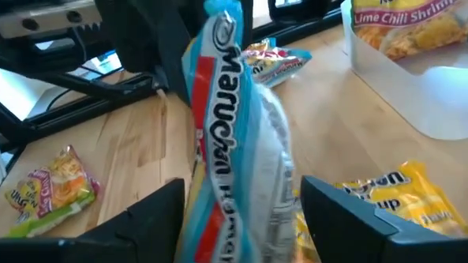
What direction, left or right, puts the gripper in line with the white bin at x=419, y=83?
Horizontally, the white bin at x=419, y=83 is offset from the gripper to the right.
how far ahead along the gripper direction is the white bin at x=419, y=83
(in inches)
For the fingertips to be even with the white bin at x=419, y=83, the arm must advance 5.0 inches.
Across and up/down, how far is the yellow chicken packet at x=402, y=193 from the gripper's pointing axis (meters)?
To center the yellow chicken packet at x=402, y=193 on the tool axis, the gripper moves 0.121 meters to the right and 0.042 meters down.
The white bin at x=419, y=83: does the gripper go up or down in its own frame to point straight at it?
In gripper coordinates, the vertical direction toward the white bin at x=419, y=83 is up.
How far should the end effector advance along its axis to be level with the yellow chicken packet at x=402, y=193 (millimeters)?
To be level with the yellow chicken packet at x=402, y=193, the gripper must still advance 65 millimeters.
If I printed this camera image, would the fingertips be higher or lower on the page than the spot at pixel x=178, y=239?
The fingertips are higher in the camera image.
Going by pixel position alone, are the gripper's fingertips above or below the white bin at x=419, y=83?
In the shot, the gripper's fingertips are below the white bin at x=419, y=83.
